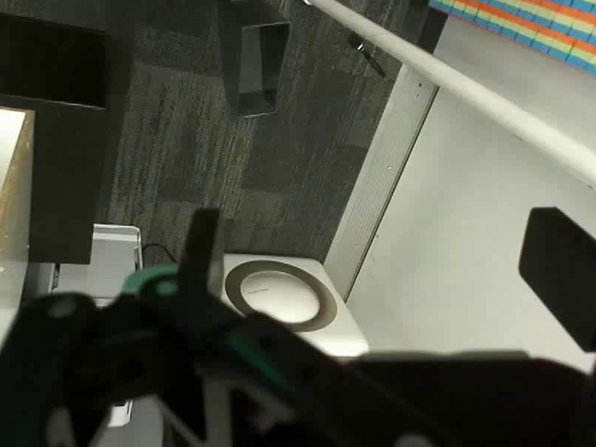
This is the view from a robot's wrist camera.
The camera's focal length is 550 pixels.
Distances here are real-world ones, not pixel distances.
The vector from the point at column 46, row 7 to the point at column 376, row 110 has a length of 74.0cm.
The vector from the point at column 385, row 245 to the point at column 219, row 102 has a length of 57.7cm.
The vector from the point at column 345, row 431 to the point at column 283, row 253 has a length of 142.1cm.
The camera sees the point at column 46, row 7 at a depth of 101.5cm.
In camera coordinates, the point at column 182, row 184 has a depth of 129.8cm.
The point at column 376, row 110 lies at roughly 131.1cm from the camera.
